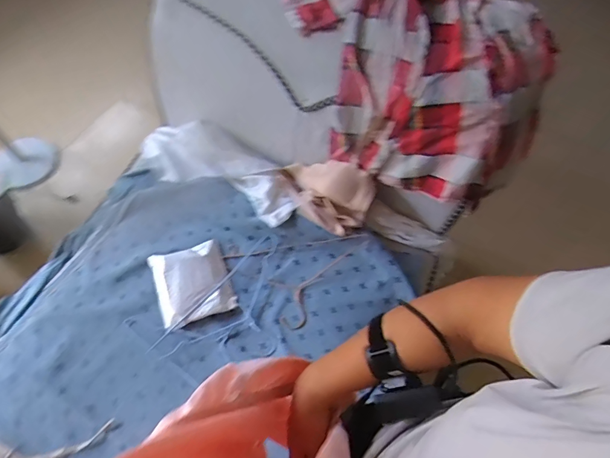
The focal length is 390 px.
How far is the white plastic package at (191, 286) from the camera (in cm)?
94.7
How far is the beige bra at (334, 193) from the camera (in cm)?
103.7
